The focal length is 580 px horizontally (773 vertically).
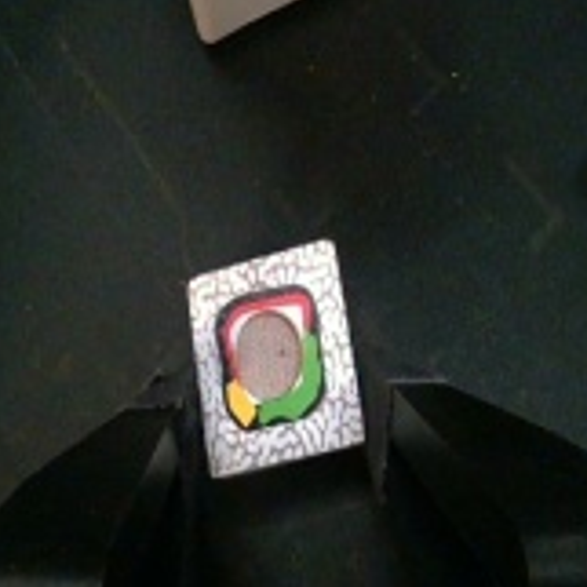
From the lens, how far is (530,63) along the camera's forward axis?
6.11 inches

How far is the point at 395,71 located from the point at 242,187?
1.87 inches

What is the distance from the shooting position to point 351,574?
13.8cm

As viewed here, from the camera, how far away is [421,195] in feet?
0.493

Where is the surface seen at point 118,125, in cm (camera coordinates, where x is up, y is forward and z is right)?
(3.5, 15.8, -4.9)

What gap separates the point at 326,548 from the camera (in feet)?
0.455

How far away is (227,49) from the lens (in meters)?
0.160

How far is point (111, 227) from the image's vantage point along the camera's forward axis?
0.503 ft

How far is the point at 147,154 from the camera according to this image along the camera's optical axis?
15.6 cm

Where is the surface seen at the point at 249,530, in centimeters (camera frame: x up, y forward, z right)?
(-4.4, 14.0, -1.1)

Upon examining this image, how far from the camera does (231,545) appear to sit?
140mm

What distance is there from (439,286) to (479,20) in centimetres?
5.7

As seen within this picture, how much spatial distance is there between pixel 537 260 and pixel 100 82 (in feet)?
0.404

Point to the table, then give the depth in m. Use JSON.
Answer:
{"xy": [1, 100], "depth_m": 0.162}
